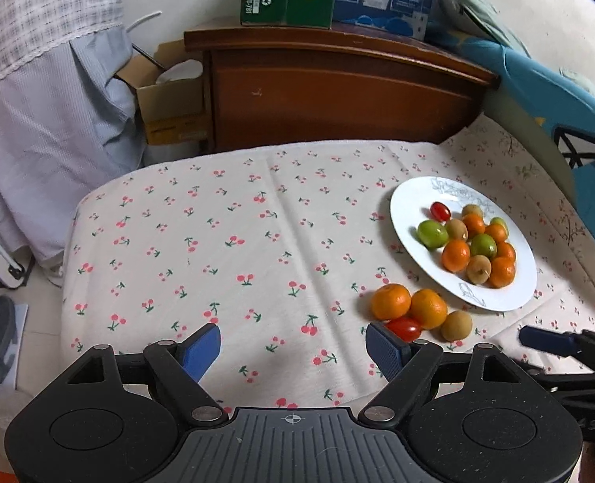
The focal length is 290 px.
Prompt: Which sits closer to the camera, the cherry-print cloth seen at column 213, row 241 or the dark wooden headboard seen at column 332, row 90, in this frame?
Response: The cherry-print cloth

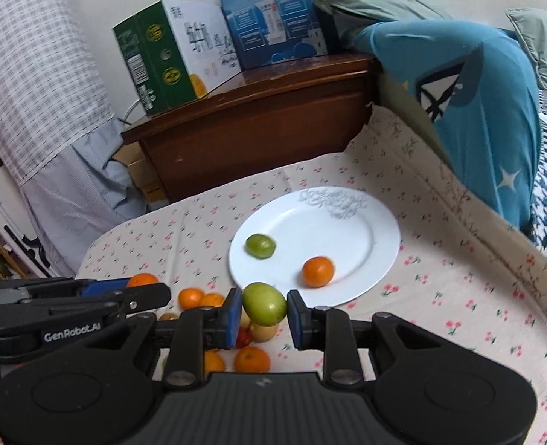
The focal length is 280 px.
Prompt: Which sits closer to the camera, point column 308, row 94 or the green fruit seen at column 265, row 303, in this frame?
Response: The green fruit seen at column 265, row 303

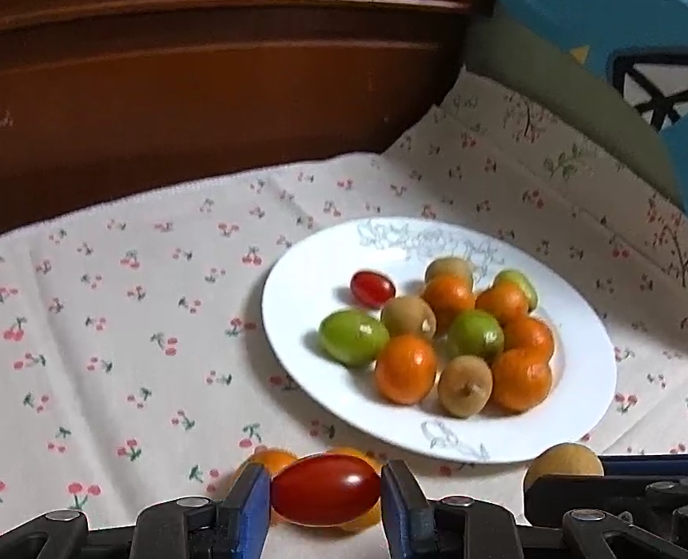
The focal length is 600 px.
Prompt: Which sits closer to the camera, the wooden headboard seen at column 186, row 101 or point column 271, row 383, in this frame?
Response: Point column 271, row 383

